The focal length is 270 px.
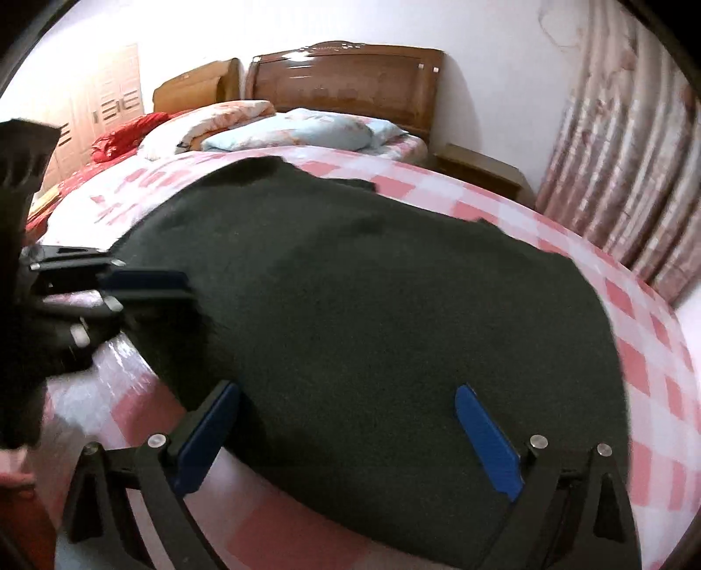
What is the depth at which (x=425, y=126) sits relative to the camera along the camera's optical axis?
4.168 ft

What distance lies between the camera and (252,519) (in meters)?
0.083

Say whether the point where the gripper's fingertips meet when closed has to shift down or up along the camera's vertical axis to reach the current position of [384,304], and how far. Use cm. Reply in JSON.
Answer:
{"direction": "up", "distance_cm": 3.6}

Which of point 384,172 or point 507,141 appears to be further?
point 507,141

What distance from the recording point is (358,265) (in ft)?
0.515

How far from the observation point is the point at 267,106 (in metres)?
1.099

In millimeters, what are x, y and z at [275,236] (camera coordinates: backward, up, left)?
(-173, 46, 49)

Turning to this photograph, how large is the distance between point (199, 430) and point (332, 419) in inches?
2.10

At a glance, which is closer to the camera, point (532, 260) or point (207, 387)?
point (207, 387)

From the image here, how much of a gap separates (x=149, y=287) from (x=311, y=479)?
0.112 metres

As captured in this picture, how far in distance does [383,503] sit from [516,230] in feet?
0.947

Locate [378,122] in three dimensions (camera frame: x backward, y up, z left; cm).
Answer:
(-115.2, 93.6, -15.8)

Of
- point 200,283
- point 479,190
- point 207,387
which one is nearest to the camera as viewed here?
point 207,387

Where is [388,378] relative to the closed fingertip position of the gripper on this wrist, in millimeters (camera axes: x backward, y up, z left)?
(14, 4, -17)

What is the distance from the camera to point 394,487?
0.085m

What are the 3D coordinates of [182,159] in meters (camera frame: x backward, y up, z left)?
(-0.416, 0.298, 0.343)

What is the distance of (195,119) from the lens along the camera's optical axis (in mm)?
865

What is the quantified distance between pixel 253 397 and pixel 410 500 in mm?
78

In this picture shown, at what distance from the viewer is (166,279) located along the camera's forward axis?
0.370 ft

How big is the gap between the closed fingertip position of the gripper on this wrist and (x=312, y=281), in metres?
0.055

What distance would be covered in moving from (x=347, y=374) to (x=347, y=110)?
1.785 meters

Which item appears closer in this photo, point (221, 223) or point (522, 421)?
point (522, 421)

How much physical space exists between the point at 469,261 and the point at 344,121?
40.77 inches

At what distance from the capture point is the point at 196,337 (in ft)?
0.399

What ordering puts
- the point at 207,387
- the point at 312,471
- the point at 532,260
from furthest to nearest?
1. the point at 532,260
2. the point at 207,387
3. the point at 312,471

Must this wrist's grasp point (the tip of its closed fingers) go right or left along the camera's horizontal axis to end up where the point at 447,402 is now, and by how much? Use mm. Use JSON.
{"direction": "right", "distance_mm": 43}

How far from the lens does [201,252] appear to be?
0.534 feet
